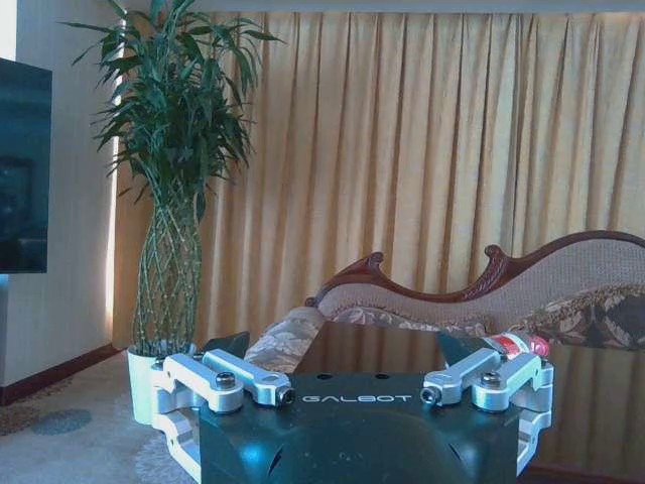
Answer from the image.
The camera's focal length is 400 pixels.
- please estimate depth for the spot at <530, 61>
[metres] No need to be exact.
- ~2.34 metres
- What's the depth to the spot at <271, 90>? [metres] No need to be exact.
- ~2.52 metres
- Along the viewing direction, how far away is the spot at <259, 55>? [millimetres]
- ~2517 millimetres
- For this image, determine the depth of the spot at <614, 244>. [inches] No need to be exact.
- ~71 inches
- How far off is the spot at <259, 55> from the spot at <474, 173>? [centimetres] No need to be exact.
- ~154 centimetres
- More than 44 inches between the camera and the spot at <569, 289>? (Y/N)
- Y
